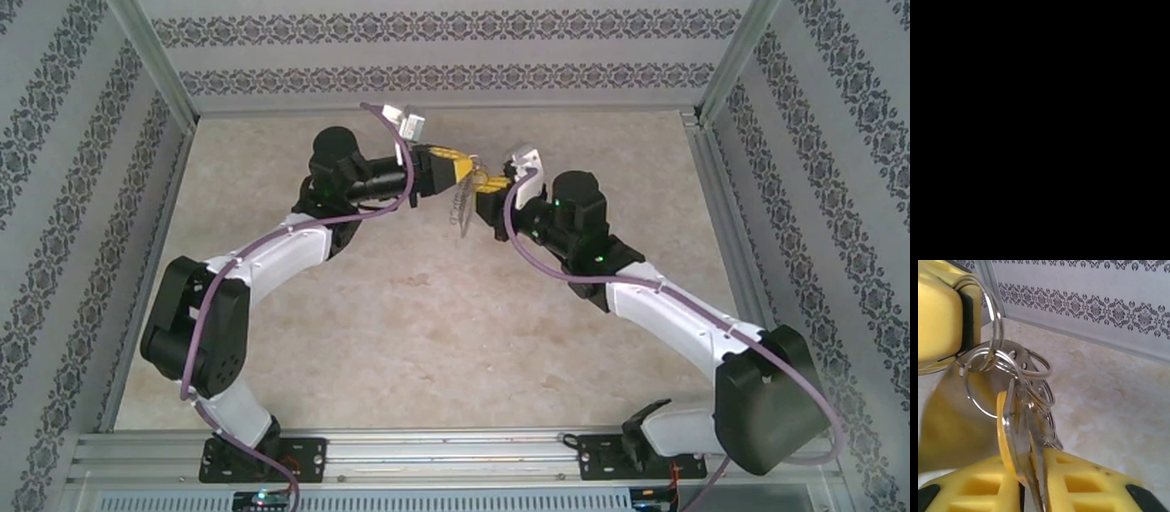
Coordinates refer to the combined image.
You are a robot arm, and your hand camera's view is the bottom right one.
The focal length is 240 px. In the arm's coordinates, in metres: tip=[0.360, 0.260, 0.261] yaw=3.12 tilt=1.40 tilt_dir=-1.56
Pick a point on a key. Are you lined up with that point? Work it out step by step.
Key: at (1013, 434)
Going straight down, the gripper lands at: (1033, 459)
Offset right in the image: about -0.002 m
Offset up in the image: about -0.009 m, ignoring height (the point only appears above the landing spot because of the viewpoint)
Image right, in the arm's axes = (cos(yaw), sin(yaw)) = (cos(3.12), sin(3.12)) = (-1.000, 0.022)
Image up, in the arm's axes = (-sin(yaw), cos(yaw)) = (-0.022, -1.000)
Move = offset right * image right + offset up * image up = -0.002 * (-1.000, 0.022) + (-0.009) * (-0.022, -1.000) = (0.002, 0.009) m
Target = tip + move = (0.360, 0.260) + (0.002, 0.009) = (0.362, 0.269) m
Length of the move = sqrt(0.002^2 + 0.009^2) = 0.009 m
Lined up (within 0.02 m)? 0.009 < 0.02, so yes
